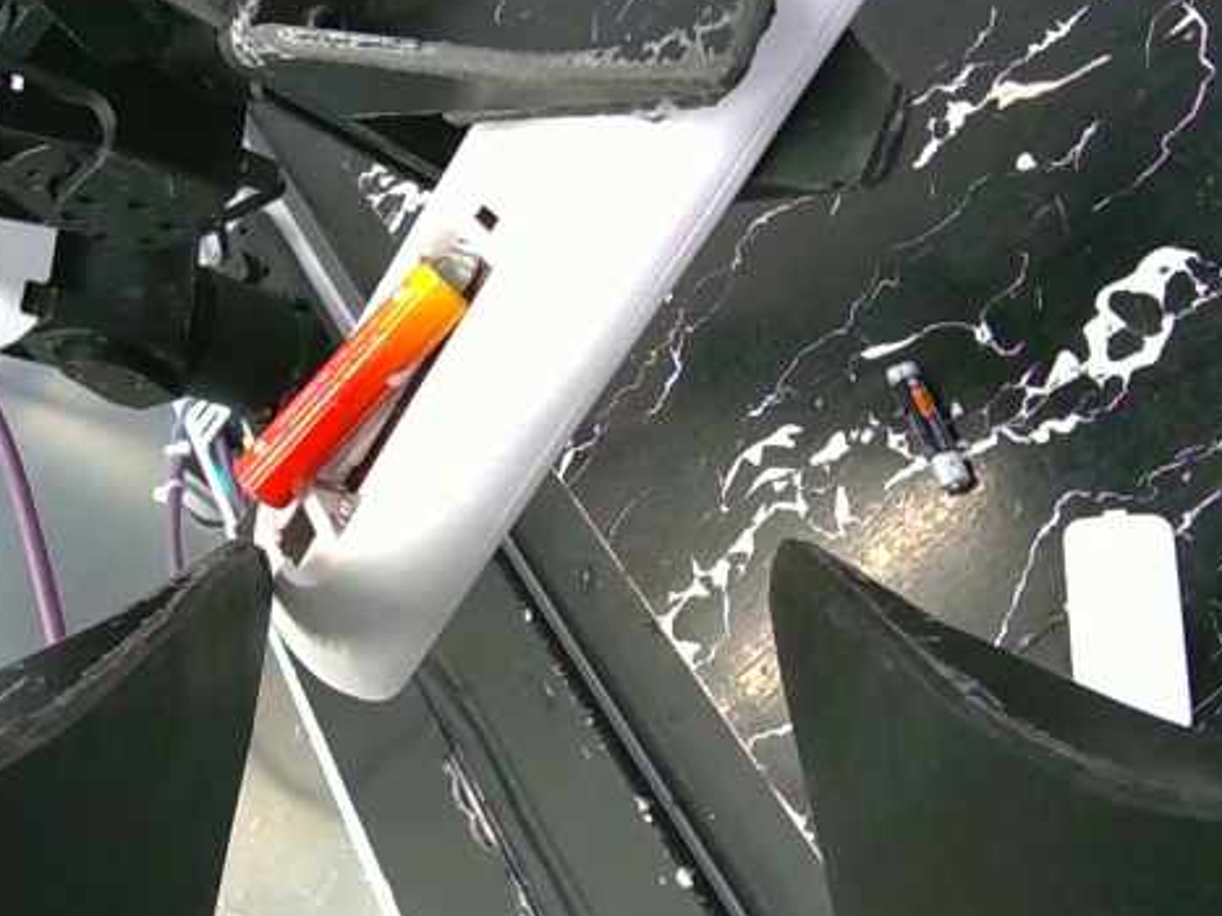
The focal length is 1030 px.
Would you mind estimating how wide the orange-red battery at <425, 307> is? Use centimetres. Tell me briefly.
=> Roughly 1.0 cm.
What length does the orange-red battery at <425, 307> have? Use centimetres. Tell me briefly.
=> 4.6 cm.
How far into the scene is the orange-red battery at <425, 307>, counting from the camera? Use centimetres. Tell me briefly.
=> Estimated at 14.5 cm.
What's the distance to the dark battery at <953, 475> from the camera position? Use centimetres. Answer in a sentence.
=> That's 31.3 cm.
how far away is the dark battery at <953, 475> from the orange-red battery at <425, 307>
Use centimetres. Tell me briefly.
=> roughly 22.3 cm
